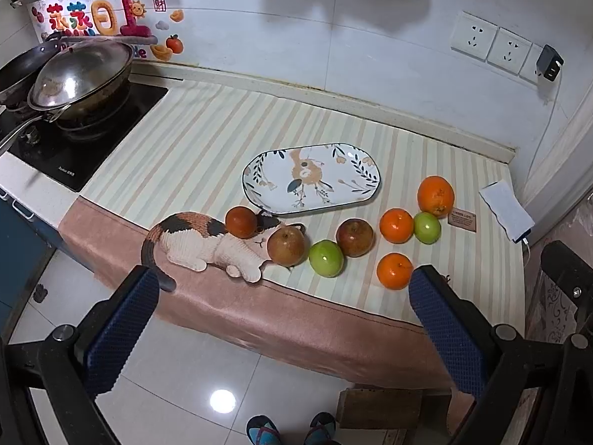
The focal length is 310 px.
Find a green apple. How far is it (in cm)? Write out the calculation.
Location: (325, 256)
Edges: (318, 241), (335, 276)
Apparent span = √((335 - 318)² + (276 - 241)²) = 39 px
Physical span ≈ 6.4 cm
Depth = focal length · physical span / apparent span = 310 · 6.4 / 39 = 50.9 cm
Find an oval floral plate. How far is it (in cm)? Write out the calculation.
Location: (298, 180)
Edges: (243, 187), (377, 169)
Apparent span = √((377 - 243)² + (187 - 169)²) = 135 px
Physical span ≈ 27.7 cm
Depth = focal length · physical span / apparent span = 310 · 27.7 / 135 = 63.6 cm
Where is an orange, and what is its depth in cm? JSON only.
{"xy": [395, 267], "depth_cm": 46.1}
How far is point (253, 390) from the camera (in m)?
0.976
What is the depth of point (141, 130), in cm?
71.9
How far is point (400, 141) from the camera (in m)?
0.712
